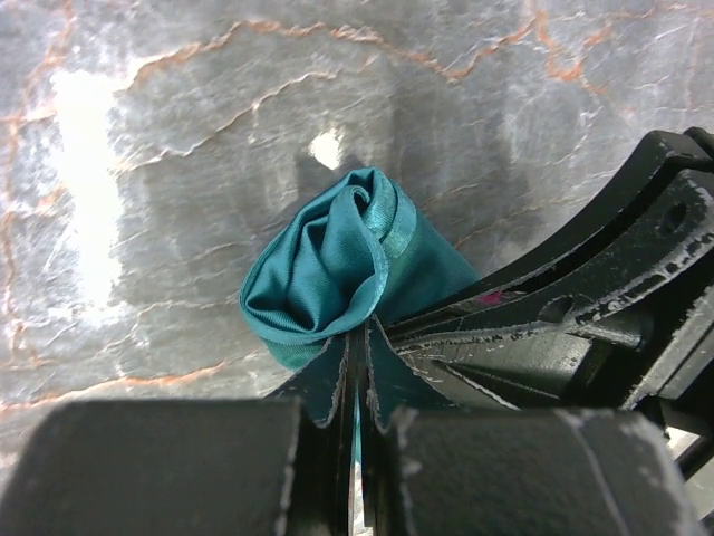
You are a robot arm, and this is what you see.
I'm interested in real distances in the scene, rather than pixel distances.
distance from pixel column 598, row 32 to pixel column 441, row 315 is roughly 12.0 centimetres
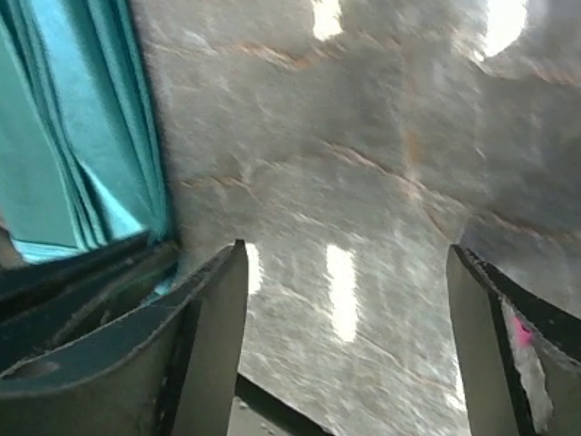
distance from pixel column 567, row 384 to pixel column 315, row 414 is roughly 19.9 centimetres
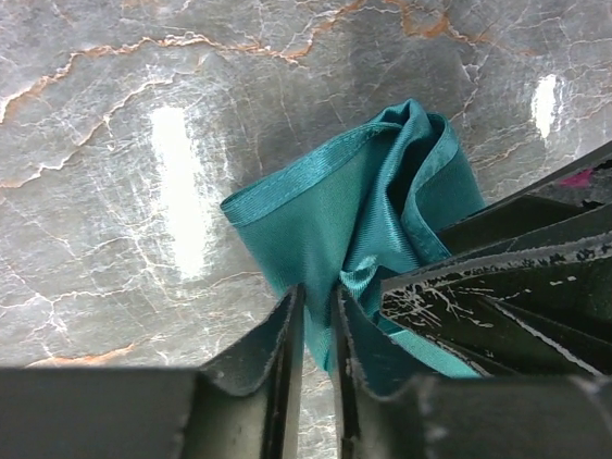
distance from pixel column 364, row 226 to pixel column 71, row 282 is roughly 11.4 centimetres
